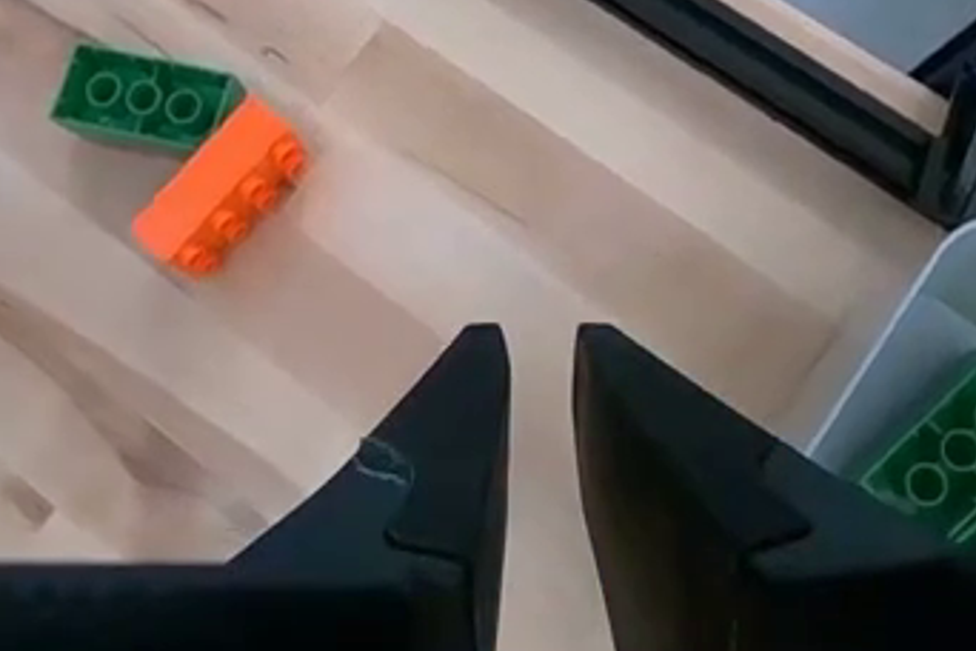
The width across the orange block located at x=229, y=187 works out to 0.033 meters.
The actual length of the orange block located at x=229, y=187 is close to 0.064 meters.
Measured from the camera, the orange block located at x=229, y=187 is 0.324 meters away.
